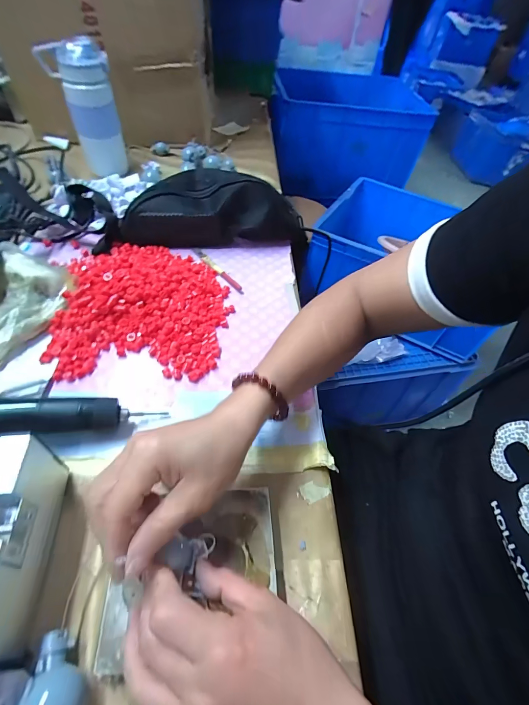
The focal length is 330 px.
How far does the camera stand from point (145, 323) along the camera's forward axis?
390 mm

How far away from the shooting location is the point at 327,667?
0.170 metres

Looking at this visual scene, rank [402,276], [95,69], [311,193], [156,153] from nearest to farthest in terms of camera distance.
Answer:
[402,276] → [95,69] → [156,153] → [311,193]

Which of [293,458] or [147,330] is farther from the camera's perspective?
[147,330]

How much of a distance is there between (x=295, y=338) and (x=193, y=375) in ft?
0.421

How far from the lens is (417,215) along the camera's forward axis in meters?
1.171

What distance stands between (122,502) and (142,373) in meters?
0.200

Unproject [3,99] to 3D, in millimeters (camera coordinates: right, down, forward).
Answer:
(-734, -712, 918)

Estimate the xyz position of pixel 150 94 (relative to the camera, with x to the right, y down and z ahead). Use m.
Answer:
(-0.267, -0.606, 0.765)

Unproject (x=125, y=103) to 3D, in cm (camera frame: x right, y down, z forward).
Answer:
(-34.6, -62.0, 81.3)

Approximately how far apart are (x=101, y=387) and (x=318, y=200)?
1273mm

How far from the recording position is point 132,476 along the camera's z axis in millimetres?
185

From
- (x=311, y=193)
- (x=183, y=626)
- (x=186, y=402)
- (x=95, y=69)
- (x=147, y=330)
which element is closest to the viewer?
(x=183, y=626)

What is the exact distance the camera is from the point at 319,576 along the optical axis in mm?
255

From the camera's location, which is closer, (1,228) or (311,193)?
(1,228)

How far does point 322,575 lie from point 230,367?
0.214 metres

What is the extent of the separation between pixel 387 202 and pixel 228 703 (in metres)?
1.271

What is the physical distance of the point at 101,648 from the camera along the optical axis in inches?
8.06

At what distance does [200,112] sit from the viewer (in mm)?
820

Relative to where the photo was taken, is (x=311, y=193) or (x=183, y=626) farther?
(x=311, y=193)

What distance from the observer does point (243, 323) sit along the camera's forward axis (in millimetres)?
420

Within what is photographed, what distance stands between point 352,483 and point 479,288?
9.74 inches

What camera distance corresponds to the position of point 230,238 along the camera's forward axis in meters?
0.526
